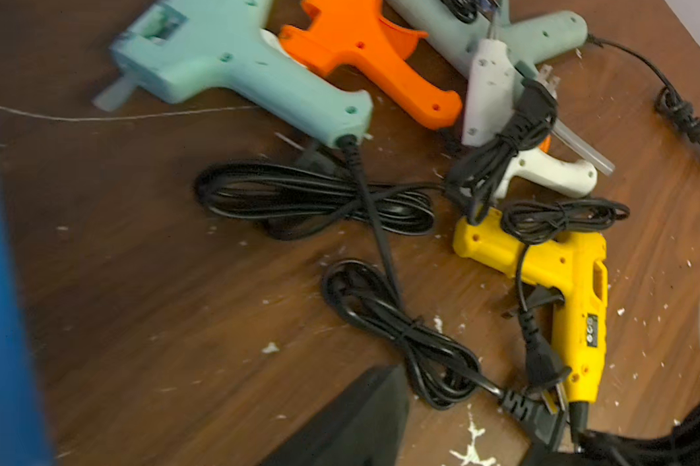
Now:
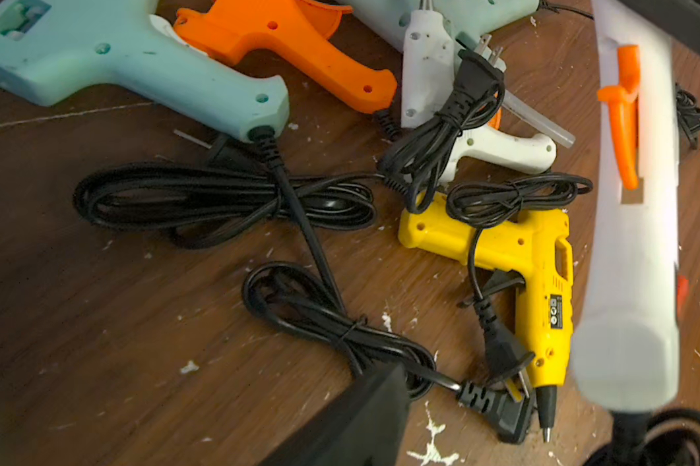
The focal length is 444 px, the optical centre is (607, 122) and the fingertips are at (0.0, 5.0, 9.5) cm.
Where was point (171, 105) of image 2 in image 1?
[273, 110]
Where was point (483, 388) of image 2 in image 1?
[522, 396]
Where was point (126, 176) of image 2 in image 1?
[236, 170]
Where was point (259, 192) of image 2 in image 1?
[341, 194]
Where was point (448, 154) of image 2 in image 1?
[503, 172]
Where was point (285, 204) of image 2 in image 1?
[361, 207]
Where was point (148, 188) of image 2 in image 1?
[252, 182]
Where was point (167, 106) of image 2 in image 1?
[270, 111]
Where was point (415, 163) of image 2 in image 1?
[476, 179]
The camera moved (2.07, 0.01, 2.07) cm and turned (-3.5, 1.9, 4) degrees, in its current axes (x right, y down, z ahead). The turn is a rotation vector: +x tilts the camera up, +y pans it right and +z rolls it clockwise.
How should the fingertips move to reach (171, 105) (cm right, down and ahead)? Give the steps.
Same point in image 1: (273, 110)
Lens distortion: small
Without the rotation = (273, 110) rotated by (3.5, -1.9, -4) degrees = (248, 107)
Shift in x = 248 - 171 = 77 px
Pixels from centre = 248 - 607 = -359 px
Depth = (focal length · move right - pixels from centre · move ahead) / shift = (444 · 2.07 - (-359) · 2.07) / 77 = (919.08 - (-743.13)) / 77 = 1662.21 / 77 = 21.6 cm
Right of the camera = (x - centre x) · depth / focal length = (171 - 607) · 21.6 / 444 = -21.2 cm
Down from the camera = (y - centre y) · depth / focal length = (105 - 122) · 21.6 / 444 = -0.8 cm
From the fingertips = (right, down, depth) - fingertips = (-21.2, -0.8, 21.6) - (0.0, 5.0, 9.5) = (-21.2, -5.8, 12.1) cm
Between the fingers? no
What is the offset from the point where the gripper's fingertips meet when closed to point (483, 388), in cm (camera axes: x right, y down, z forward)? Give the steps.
Same point in image 1: (522, 396)
Lens distortion: small
Without the rotation = (522, 396) rotated by (3.5, -1.9, -4) degrees = (528, 367)
Shift in x = 528 - 483 = 45 px
Pixels from centre = 528 - 607 = -79 px
Depth = (focal length · move right - pixels from centre · move ahead) / shift = (444 · 2.07 - (-79) · 2.07) / 45 = (919.08 - (-163.53)) / 45 = 1082.61 / 45 = 24.1 cm
Right of the camera ≈ -6.7 cm
Down from the camera ≈ 13.5 cm
From the fingertips = (right, down, depth) - fingertips = (-6.7, 13.5, 24.1) - (0.0, 5.0, 9.5) = (-6.7, 8.5, 14.6) cm
Between the fingers? no
